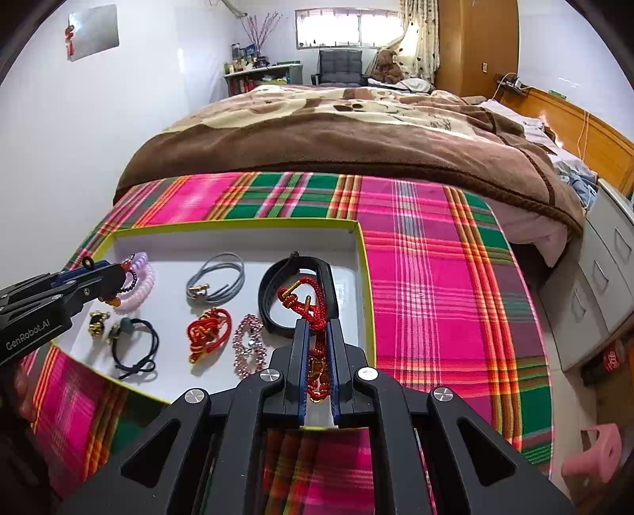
### What depth would a depth sensor at the camera report for the point at (337, 382) in cm? Answer in a sentence.
The camera depth at the point at (337, 382) is 8 cm.

### What depth would a depth sensor at the camera report for the point at (413, 191) in cm? Answer in a sentence.
The camera depth at the point at (413, 191) is 28 cm.

### What depth would a depth sensor at the camera report for the point at (238, 283) in cm? Answer in a sentence.
The camera depth at the point at (238, 283) is 19 cm.

### What depth would a depth sensor at the camera report for the plaid cloth seen at (436, 285) in cm? Answer in a sentence.
The camera depth at the plaid cloth seen at (436, 285) is 18 cm.

### What depth would a depth sensor at the camera report for the point at (500, 293) in cm? Answer in a sentence.
The camera depth at the point at (500, 293) is 17 cm.

### What depth would a depth sensor at the camera report for the point at (308, 62) in cm? Answer in a sentence.
The camera depth at the point at (308, 62) is 199 cm.

### Tell me if the point at (354, 302) is farther away than the point at (367, 77). Yes or no?
no

